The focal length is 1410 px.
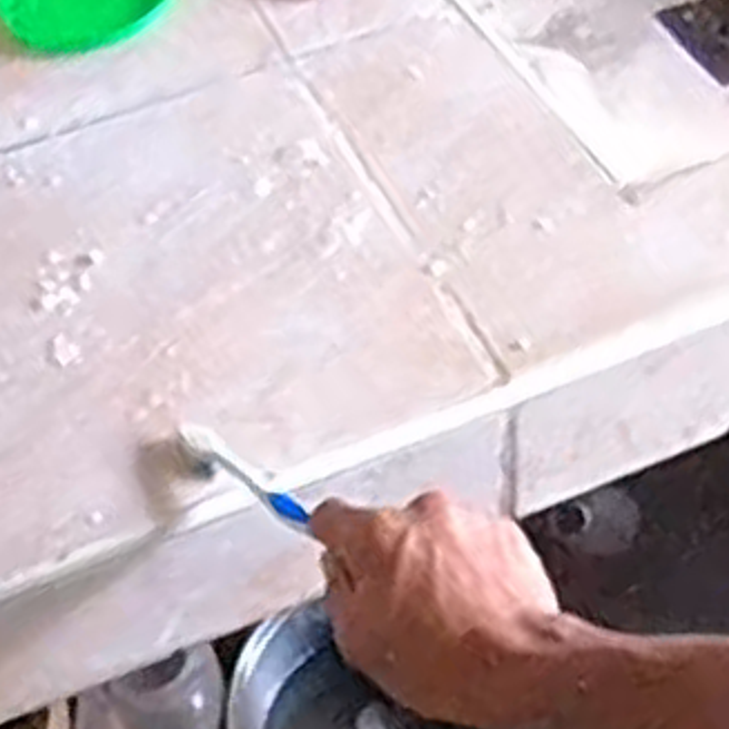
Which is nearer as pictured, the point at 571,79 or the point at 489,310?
the point at 489,310

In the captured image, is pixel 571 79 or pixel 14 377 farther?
pixel 571 79

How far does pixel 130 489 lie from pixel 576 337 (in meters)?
0.238

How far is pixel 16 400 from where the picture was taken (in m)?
0.727

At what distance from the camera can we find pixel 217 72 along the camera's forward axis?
0.909 m

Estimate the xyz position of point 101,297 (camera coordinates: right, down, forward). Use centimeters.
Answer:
(-14.4, -3.7, 77.2)

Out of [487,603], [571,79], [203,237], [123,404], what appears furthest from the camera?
[571,79]

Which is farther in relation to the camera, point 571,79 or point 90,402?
point 571,79

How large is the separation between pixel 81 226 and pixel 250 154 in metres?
0.111

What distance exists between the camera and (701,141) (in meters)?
1.113

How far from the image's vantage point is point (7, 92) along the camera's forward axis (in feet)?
2.984

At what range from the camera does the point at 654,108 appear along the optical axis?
114.6 centimetres

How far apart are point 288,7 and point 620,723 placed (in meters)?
0.607

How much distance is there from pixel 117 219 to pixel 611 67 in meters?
0.530

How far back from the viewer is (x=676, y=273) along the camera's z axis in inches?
29.61

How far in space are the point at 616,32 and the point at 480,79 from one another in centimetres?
37.2

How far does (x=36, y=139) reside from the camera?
0.880m

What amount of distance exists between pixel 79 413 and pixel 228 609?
0.126m

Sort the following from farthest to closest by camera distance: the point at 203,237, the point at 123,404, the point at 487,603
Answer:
the point at 203,237 > the point at 123,404 > the point at 487,603

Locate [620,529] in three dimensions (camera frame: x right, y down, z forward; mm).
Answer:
(240, 154, 1338)

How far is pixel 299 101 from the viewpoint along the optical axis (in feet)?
2.871

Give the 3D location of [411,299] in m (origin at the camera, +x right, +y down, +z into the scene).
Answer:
(0.025, -0.034, 0.744)

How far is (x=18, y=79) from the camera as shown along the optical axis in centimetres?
91.8
